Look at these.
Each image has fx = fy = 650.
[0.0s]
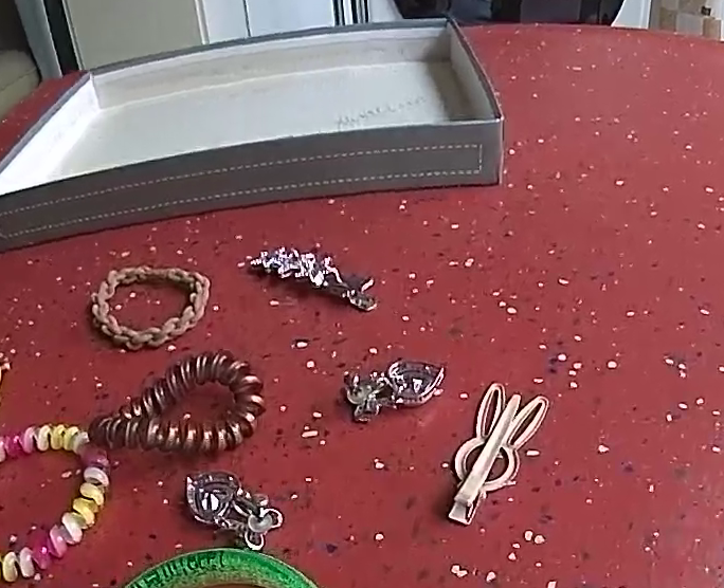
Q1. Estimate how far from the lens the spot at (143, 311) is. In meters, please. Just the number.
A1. 0.274

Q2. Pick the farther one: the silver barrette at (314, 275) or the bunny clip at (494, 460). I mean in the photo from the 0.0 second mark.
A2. silver barrette

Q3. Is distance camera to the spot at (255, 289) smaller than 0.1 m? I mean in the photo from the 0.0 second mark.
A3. no

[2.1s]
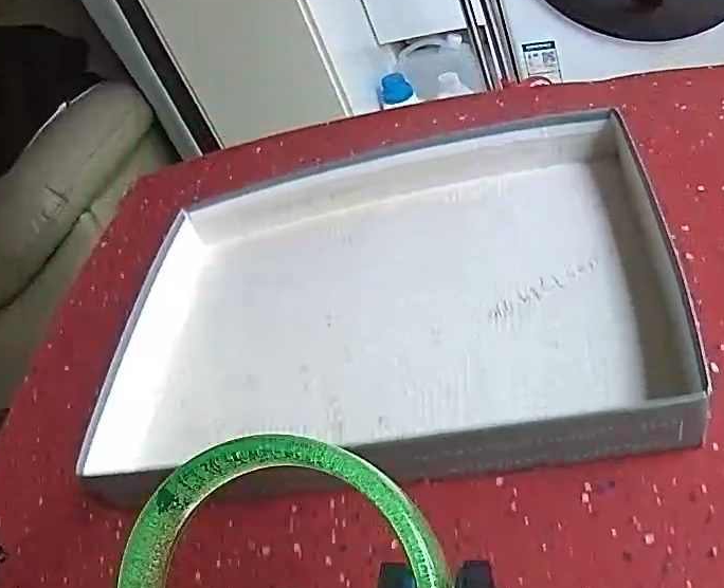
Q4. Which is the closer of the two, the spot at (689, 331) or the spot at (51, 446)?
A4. spot at (689, 331)

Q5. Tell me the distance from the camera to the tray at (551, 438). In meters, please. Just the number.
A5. 0.232

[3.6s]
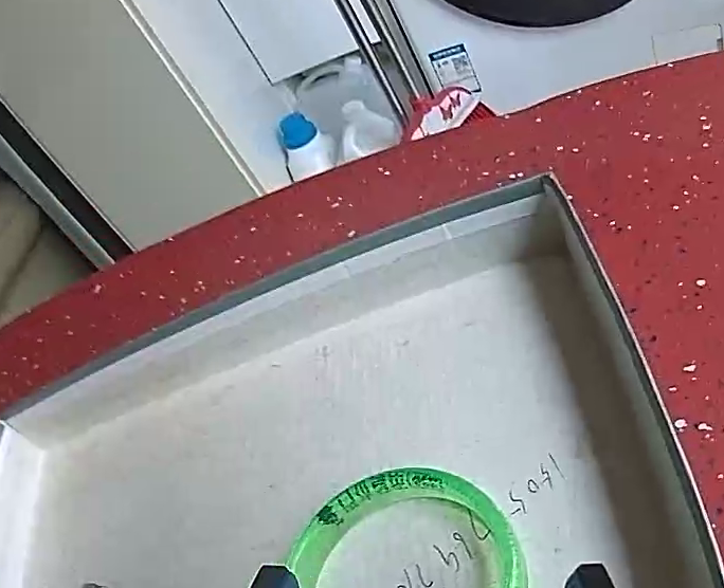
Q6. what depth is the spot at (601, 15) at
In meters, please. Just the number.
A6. 1.017

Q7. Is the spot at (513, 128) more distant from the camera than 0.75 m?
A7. no

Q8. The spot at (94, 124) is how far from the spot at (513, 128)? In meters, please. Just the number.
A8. 0.761

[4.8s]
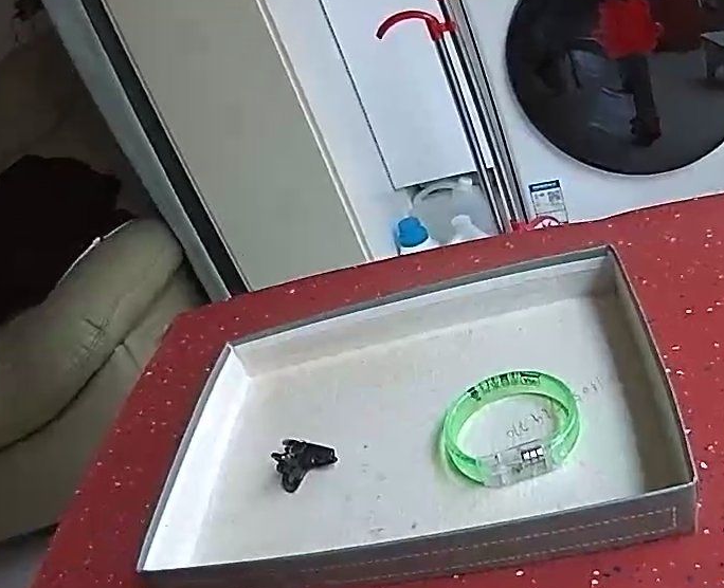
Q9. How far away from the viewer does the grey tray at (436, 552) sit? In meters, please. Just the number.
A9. 0.275

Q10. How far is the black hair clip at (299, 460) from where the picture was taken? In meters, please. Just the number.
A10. 0.378

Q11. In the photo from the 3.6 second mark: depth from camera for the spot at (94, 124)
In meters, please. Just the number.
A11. 0.893

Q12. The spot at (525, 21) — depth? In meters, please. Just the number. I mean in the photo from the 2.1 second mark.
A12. 1.172

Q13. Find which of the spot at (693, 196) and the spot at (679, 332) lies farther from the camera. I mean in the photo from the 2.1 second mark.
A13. spot at (693, 196)

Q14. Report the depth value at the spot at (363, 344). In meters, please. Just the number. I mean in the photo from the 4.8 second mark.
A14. 0.470

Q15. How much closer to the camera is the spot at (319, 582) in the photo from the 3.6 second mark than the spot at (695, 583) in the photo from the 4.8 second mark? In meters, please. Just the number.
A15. 0.037

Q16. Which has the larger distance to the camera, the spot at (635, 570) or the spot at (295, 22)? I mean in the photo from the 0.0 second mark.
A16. spot at (295, 22)

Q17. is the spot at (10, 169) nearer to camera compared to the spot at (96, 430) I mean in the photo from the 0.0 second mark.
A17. no

